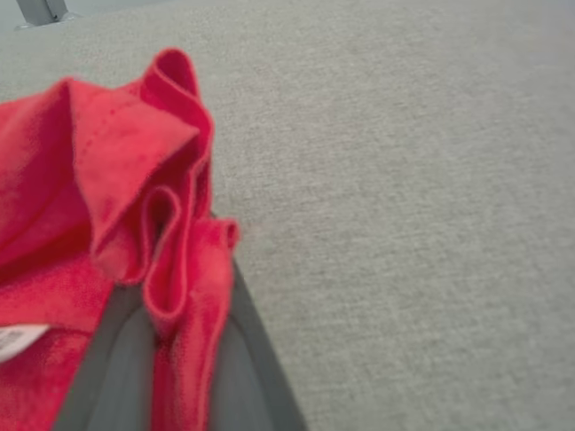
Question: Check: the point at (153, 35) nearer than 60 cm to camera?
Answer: yes

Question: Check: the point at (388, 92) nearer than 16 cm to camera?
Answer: no

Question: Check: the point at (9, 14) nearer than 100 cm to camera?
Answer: yes

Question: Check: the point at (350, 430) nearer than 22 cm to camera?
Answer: yes

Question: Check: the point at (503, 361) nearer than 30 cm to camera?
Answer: yes

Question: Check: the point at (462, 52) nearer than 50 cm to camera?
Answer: yes

